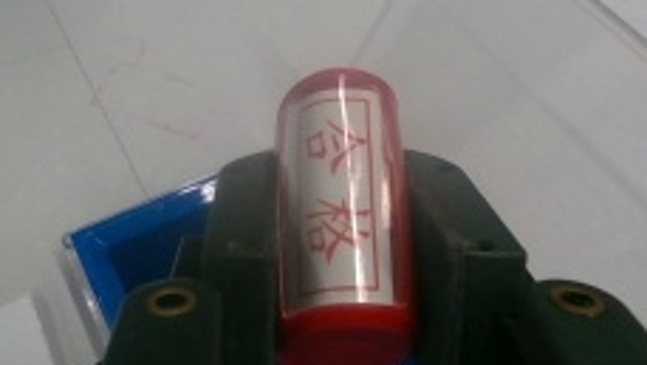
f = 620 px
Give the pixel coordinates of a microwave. not in the image
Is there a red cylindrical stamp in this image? yes
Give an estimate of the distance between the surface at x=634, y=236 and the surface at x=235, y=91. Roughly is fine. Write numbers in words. fifteen centimetres
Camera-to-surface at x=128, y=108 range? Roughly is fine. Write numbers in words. twenty-two centimetres
